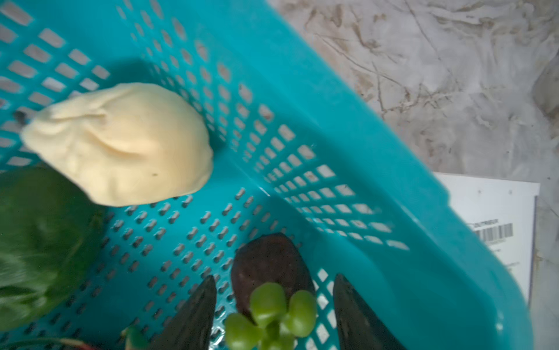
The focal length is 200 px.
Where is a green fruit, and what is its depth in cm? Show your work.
Location: (268, 304)
Edges: (251, 312), (285, 294)
Apparent size = √((285 - 251)² + (312 - 294)²) = 38 px
Actual size ≈ 1.9 cm
Depth = focal length · actual size / apparent size = 200 · 1.9 / 38 = 10.0 cm
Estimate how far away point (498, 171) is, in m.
0.18
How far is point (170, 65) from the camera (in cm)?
10.1
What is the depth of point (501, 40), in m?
0.18
